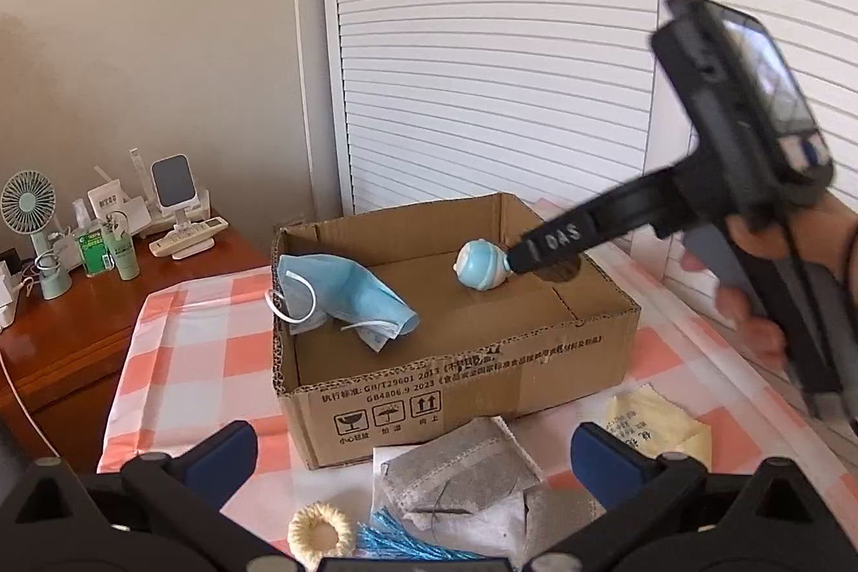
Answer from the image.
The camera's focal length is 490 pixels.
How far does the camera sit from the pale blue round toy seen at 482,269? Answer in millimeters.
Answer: 443 mm
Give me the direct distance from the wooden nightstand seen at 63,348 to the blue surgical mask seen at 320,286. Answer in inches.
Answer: 17.2 in
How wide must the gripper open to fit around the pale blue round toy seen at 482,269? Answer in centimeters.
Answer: 5.0 cm
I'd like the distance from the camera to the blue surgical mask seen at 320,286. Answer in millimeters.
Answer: 383 mm
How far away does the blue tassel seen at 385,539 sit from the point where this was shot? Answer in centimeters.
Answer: 26.8 cm
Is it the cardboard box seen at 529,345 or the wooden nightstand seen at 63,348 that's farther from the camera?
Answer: the wooden nightstand
